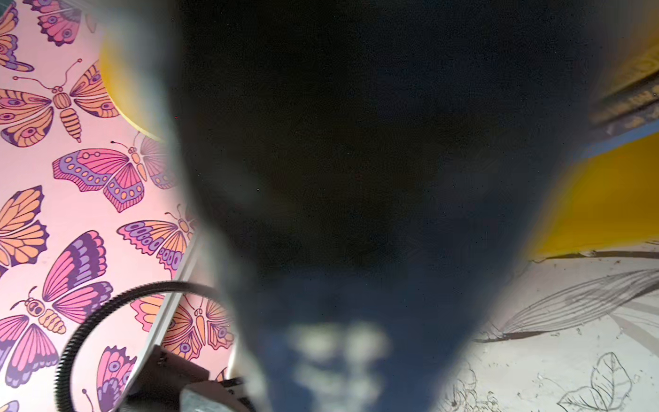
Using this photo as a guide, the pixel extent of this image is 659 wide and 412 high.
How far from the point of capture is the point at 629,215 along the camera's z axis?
0.918 feet

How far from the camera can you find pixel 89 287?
0.67 meters

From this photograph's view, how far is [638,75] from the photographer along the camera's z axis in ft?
0.49

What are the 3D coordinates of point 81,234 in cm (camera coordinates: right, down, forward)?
(-51.9, 5.5, 68.4)

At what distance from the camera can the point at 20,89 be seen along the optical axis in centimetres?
69.7

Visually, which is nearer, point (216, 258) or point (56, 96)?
point (216, 258)

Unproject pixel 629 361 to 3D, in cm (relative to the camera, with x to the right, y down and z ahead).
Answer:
(24.4, 11.9, 25.0)

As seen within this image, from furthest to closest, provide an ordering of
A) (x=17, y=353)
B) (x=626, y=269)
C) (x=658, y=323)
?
(x=17, y=353) → (x=626, y=269) → (x=658, y=323)

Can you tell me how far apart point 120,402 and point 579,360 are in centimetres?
40.7

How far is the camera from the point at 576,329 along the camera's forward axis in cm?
29.4

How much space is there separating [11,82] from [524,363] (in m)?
1.03

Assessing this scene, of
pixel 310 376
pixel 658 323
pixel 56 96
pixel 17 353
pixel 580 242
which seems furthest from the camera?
pixel 56 96

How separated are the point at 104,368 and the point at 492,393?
28.02 inches

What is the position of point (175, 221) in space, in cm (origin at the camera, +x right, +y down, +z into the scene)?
(-35.0, 3.3, 74.2)

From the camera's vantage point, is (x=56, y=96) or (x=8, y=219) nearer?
(x=8, y=219)

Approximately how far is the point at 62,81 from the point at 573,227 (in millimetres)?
973

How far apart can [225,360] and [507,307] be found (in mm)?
601

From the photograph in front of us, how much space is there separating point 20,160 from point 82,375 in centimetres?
42.8

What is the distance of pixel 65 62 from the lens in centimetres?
73.0

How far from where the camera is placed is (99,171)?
715 mm

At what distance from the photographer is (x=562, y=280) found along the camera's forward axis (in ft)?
1.06

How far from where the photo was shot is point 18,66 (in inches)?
27.64

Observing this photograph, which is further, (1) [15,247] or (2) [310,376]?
(1) [15,247]
